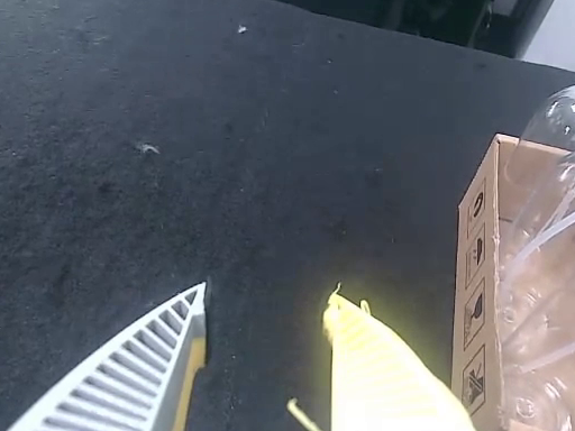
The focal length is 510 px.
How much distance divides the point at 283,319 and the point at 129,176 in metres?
0.121

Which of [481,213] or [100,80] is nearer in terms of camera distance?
[481,213]

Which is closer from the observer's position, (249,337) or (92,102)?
(249,337)

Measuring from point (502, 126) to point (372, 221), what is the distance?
144 mm

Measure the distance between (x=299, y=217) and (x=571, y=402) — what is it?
0.489ft

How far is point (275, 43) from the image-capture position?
0.399 m

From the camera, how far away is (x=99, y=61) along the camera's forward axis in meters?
0.353

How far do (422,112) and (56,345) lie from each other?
274 mm

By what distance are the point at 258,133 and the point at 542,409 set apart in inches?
8.25

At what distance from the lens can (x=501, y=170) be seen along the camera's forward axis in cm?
26.2

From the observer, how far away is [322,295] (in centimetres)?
25.1

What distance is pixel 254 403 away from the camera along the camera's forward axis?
21.2cm

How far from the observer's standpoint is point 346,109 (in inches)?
13.93

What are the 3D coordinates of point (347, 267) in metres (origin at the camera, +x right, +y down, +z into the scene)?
(0.031, 0.027, 0.264)

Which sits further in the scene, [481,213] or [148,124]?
[148,124]

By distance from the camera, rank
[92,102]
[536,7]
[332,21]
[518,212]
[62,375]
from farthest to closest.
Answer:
[536,7] > [332,21] > [92,102] > [518,212] > [62,375]

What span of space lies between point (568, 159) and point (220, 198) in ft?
0.548

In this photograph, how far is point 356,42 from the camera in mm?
414

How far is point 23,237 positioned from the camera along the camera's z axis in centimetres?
24.9

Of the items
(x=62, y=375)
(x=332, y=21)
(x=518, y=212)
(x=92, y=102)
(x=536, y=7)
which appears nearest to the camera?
(x=62, y=375)

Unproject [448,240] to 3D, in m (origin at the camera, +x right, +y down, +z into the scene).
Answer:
(0.088, 0.014, 0.286)

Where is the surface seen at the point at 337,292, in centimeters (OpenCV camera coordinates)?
(2.4, 3.8, 25.3)

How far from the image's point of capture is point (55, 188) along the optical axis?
0.272 meters
